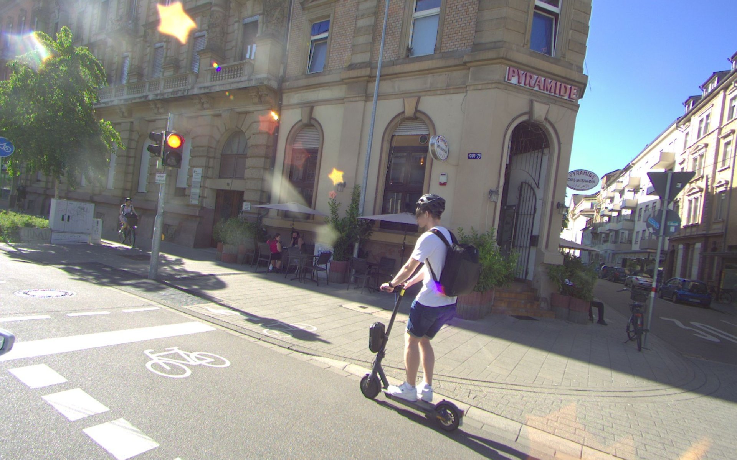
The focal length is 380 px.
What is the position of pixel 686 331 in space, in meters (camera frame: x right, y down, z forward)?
(9.82, 2.72, 11.77)

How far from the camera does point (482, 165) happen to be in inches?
385

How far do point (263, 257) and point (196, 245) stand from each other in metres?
6.27

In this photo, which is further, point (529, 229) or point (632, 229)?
point (632, 229)

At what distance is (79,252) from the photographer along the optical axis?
448 inches

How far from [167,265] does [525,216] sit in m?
10.5

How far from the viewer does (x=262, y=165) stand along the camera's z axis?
14054 millimetres

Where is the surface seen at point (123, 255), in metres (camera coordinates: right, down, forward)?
(-7.76, 0.45, 11.92)

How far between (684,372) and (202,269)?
36.7 ft

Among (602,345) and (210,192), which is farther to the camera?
(210,192)

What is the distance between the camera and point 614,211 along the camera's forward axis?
57545 millimetres

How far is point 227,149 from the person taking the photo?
16.2 m

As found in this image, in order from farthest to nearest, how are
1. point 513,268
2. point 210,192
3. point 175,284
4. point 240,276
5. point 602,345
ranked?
1. point 210,192
2. point 240,276
3. point 513,268
4. point 175,284
5. point 602,345

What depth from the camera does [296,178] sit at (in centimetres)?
1448

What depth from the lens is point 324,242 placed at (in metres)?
12.6

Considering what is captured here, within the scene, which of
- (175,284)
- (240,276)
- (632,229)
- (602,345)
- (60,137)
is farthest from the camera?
(632,229)

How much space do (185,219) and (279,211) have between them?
5.79 meters

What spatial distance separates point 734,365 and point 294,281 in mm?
10051

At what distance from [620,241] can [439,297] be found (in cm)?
6232

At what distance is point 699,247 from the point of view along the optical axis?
28570 millimetres

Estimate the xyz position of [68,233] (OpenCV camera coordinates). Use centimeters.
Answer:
(-1038, -24, 1304)

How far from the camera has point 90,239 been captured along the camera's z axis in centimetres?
1366

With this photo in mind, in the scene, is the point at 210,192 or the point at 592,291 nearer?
the point at 592,291
